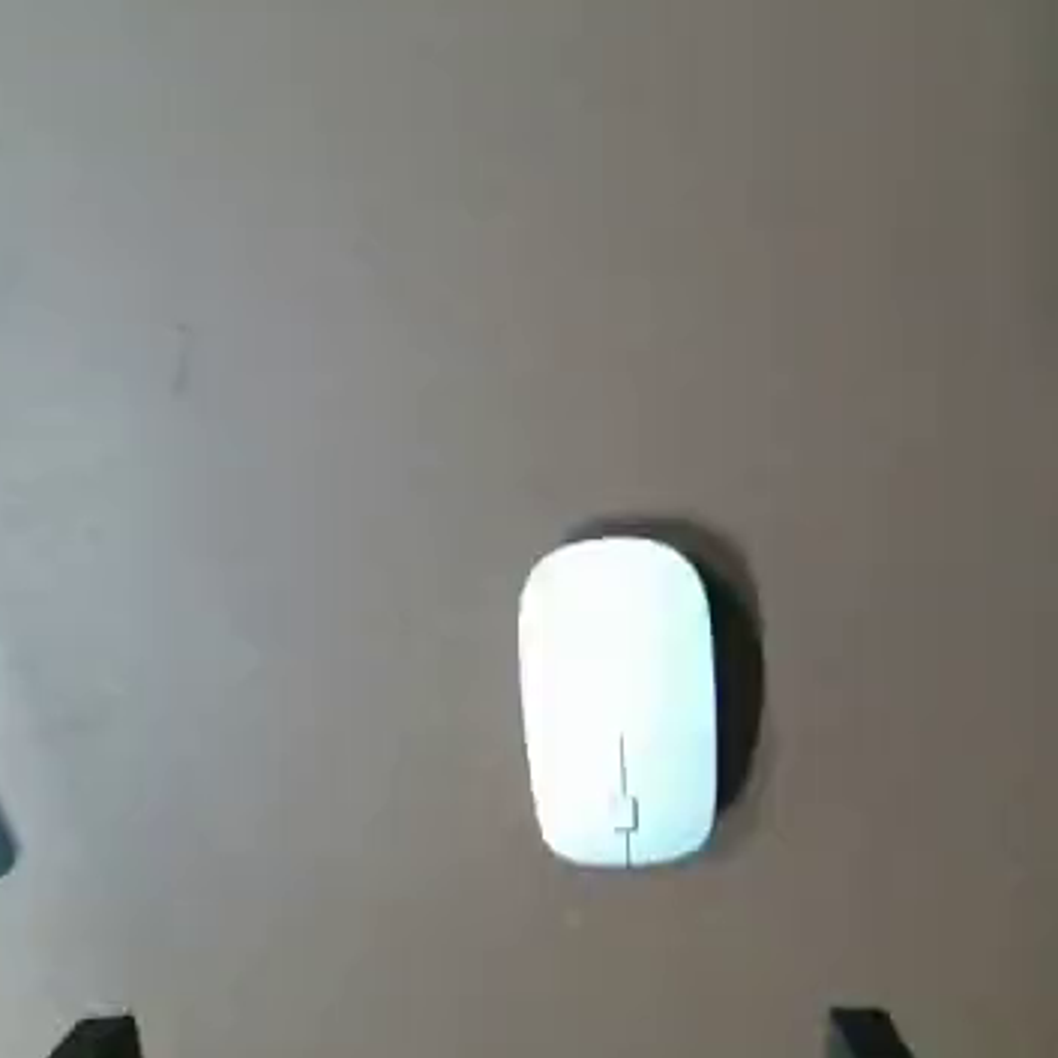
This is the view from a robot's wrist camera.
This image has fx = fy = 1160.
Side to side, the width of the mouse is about 0.06 metres.
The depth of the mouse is 0.36 metres.
